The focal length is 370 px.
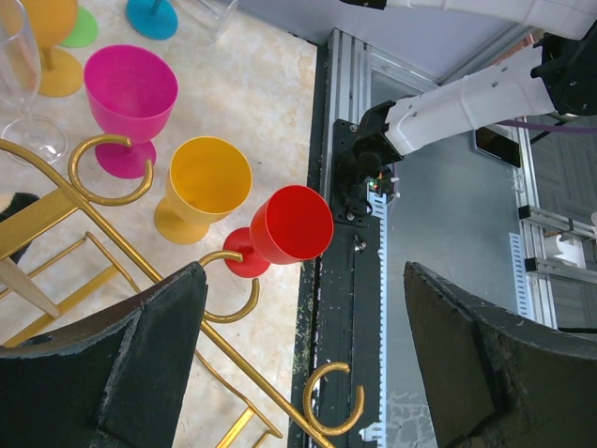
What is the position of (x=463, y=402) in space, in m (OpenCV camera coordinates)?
(0.042, 0.046, 0.092)

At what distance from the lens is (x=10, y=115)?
45.3cm

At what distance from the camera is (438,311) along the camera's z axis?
108 mm

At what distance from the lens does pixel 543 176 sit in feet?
7.66

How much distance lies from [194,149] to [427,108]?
0.970ft

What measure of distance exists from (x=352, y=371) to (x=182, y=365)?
18.86 inches

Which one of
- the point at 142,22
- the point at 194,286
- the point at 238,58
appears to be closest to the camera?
the point at 194,286

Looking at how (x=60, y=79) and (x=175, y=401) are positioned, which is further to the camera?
(x=60, y=79)

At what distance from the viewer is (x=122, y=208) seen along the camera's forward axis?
478 mm

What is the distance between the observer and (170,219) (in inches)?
19.51

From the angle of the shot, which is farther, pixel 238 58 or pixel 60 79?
pixel 238 58

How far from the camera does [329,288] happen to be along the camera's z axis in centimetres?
57.7

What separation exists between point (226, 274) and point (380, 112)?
322 mm

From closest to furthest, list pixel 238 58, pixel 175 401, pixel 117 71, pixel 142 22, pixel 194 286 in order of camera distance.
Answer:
pixel 175 401, pixel 194 286, pixel 117 71, pixel 142 22, pixel 238 58

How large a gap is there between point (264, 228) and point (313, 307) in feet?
0.76

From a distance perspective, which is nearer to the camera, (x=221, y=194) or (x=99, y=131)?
(x=221, y=194)

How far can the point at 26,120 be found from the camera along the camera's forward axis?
0.41 m

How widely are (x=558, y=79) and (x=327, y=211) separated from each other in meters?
0.26

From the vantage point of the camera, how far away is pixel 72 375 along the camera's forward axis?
2.57 inches

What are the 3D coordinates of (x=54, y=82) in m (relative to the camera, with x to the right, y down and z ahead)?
(-0.320, -0.186, 0.481)

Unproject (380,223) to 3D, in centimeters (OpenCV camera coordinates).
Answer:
(14.7, -0.2, 65.5)

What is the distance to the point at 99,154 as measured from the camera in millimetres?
482

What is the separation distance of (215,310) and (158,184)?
0.622 ft
